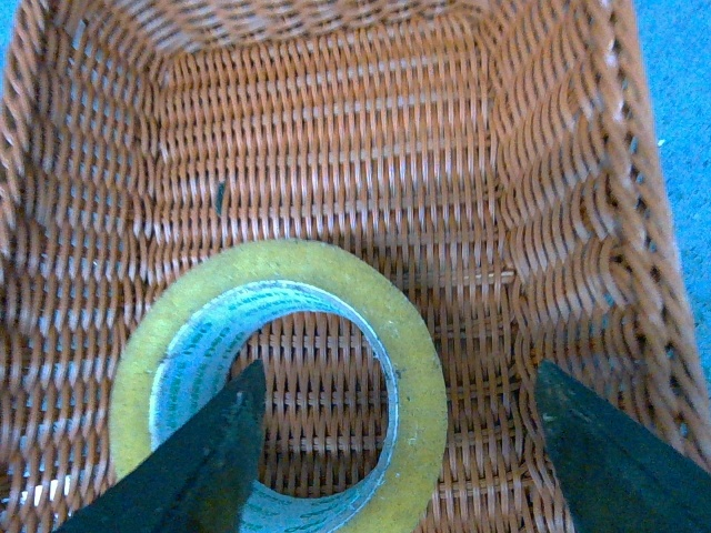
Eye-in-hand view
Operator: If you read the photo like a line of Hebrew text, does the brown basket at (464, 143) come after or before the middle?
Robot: before
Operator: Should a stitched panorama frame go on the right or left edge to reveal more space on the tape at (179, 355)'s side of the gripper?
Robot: left
